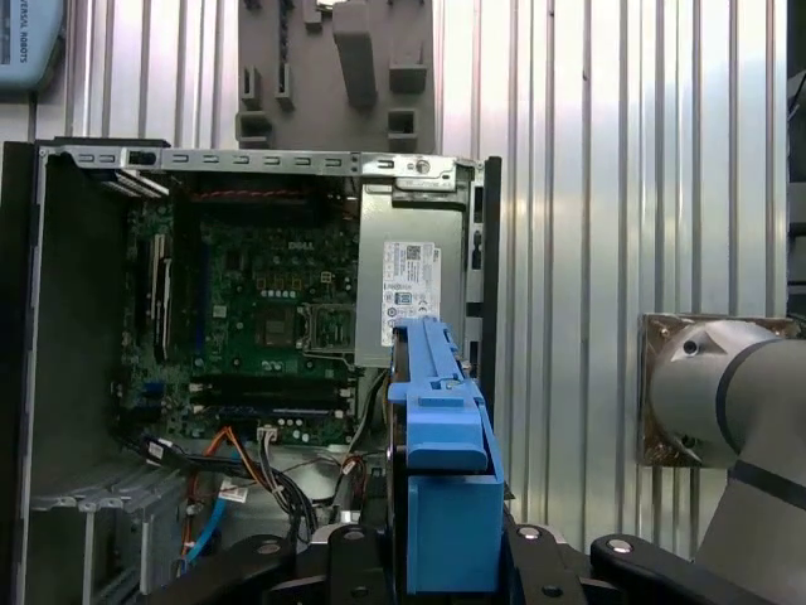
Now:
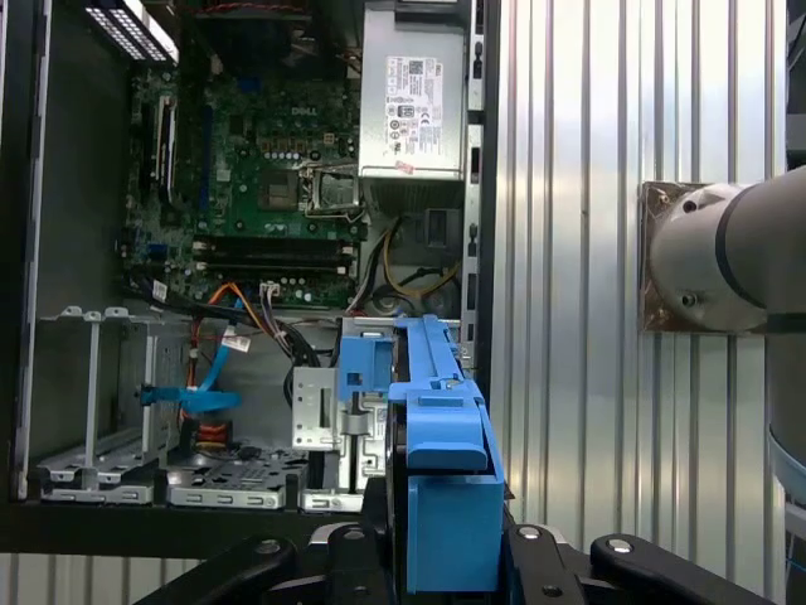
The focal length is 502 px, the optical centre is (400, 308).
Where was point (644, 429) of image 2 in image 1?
hidden
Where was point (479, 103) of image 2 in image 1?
[477, 293]
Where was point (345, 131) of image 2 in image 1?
[342, 266]
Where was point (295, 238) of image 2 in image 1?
[292, 376]
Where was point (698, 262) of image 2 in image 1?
[697, 411]
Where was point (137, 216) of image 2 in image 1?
[133, 352]
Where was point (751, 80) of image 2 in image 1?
[751, 207]
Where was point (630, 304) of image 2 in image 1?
[629, 435]
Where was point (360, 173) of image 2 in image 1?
[357, 362]
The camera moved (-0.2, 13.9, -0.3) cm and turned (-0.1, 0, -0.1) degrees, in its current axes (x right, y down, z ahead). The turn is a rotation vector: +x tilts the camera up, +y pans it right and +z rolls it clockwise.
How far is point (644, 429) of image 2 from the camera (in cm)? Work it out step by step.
Same point in image 1: hidden, so can't triangulate
Estimated depth ≈ 52.8 cm
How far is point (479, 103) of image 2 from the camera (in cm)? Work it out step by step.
Same point in image 1: (477, 293)
Lens distortion: small
With the camera's turn undone = (477, 293) rotated by (0.1, 0, 0.1) degrees = (477, 292)
Disparity in y = 292 − 103 = 189 px
Pixels from centre = 292 − 308 = -16 px
Depth = (focal length × move down − pixels from centre × move ahead) / disparity = (502 × 13.9 − (-16) × (-0.3)) / 189 = (6977.8 − 4.8) / 189 = 6973 / 189 = 36.9 cm
